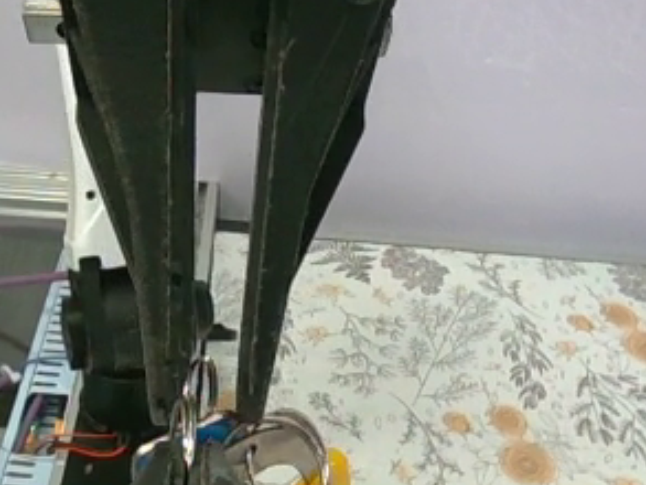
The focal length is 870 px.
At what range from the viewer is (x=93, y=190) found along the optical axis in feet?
1.572

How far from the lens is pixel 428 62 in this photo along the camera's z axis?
780 mm

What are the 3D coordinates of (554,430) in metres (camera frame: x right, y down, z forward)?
(0.167, 0.138, 0.646)

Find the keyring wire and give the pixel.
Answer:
(281, 453)

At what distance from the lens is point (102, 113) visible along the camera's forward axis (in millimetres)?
140

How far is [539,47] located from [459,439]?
1.139 ft

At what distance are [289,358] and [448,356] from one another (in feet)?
0.415

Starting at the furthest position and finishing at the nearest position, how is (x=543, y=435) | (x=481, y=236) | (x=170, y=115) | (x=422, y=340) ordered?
(x=481, y=236) > (x=422, y=340) > (x=543, y=435) > (x=170, y=115)

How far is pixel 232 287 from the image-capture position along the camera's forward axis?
2.409 feet

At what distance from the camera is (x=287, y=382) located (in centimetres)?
64.7

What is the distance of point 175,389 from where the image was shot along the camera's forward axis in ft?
0.497

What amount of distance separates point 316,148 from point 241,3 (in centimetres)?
2.6

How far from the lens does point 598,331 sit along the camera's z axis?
74.3cm

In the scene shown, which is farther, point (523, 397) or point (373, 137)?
point (373, 137)

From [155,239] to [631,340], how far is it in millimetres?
663

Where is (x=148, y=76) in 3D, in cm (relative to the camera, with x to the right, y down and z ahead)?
(-2.8, -2.6, 13.8)

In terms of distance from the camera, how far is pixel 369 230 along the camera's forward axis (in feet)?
2.879

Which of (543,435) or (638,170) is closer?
(543,435)
